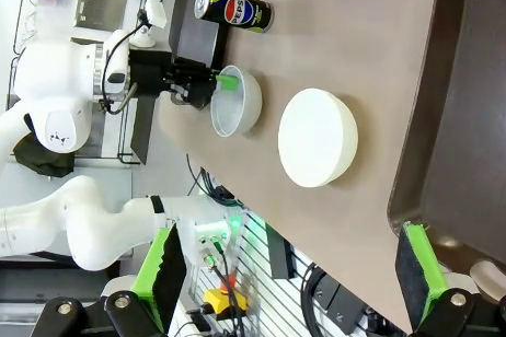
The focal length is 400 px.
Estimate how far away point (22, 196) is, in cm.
338.6
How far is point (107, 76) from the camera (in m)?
0.503
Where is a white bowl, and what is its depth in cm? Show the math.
Pixel: (317, 127)
Endpoints: (318, 89), (318, 186)
Size in pixels = 186 - 89 = 97 px
Physical size ≈ 10.8 cm
Distance = focal length * physical size / size in pixels = 400 * 10.8 / 97 = 44.5 cm
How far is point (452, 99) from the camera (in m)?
0.350
